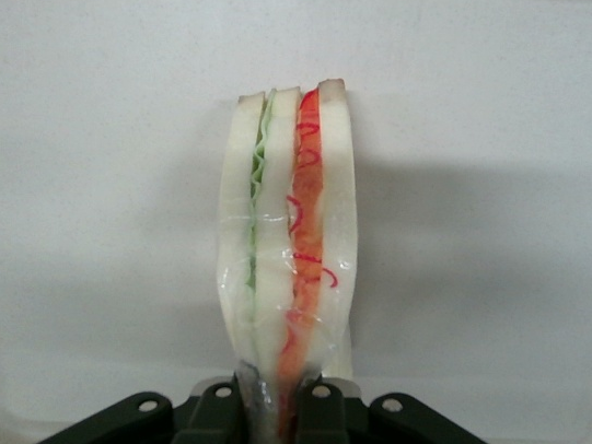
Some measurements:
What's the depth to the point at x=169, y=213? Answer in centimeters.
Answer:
I'd say 21.4 centimeters.
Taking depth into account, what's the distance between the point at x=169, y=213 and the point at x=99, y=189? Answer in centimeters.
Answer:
About 3.5 centimeters.
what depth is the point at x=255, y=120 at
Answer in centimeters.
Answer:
Depth: 15.7 centimeters.
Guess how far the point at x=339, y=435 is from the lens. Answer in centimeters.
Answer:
Close to 9.2 centimeters.
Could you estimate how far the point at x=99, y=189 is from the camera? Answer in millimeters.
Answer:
Maybe 212 millimeters.
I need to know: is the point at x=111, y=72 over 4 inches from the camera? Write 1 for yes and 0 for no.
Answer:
1
